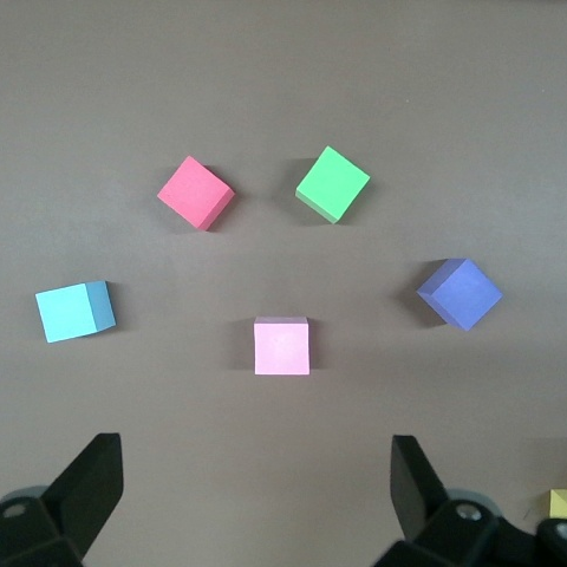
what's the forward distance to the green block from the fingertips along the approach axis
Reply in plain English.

Roughly 36.3 cm.

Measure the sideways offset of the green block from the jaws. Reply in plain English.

6.4 cm to the right, roughly.

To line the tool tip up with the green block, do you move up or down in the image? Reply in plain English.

It has to go up to point at the green block.

